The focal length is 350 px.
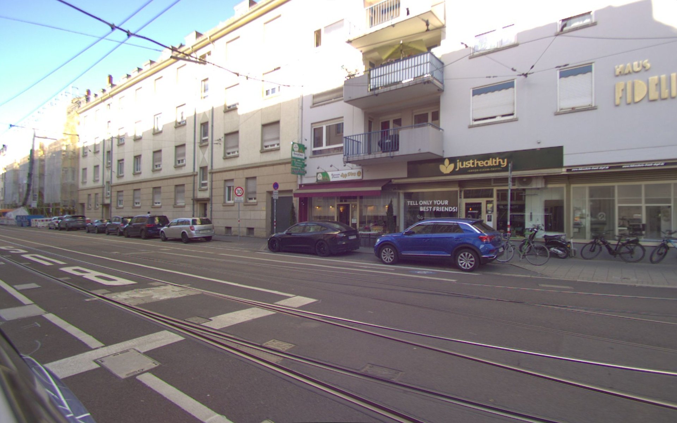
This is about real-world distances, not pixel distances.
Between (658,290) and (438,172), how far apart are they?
8.76 meters

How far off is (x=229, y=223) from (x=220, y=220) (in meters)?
1.07

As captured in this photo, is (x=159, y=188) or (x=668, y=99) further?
(x=159, y=188)

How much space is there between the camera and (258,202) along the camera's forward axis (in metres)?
22.6

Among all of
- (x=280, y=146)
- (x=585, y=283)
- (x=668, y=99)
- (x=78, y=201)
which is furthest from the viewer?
(x=78, y=201)

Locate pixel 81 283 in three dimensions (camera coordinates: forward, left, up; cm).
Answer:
(756, 541, -154)

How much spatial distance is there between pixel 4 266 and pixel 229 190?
50.7 ft

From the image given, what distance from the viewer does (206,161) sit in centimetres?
2658

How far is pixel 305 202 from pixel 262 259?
7.80 m

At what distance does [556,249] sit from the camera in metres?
12.7

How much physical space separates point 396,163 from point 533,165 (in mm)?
5614

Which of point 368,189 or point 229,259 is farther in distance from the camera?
point 368,189

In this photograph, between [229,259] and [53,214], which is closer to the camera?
[229,259]

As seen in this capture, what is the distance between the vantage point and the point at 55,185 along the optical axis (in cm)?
4554

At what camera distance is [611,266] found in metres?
10.5

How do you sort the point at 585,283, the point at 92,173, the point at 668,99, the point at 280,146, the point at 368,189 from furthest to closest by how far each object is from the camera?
the point at 92,173 > the point at 280,146 > the point at 368,189 > the point at 668,99 > the point at 585,283

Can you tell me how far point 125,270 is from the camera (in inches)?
377

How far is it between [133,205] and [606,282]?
37.4m

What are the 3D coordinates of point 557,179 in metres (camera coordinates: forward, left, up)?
(13.28, -8.48, 1.14)

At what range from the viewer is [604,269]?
32.7ft

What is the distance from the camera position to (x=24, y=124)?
2448 inches

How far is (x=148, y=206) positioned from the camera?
107 feet

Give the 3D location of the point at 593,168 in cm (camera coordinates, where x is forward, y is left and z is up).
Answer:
(1173, -866, 136)
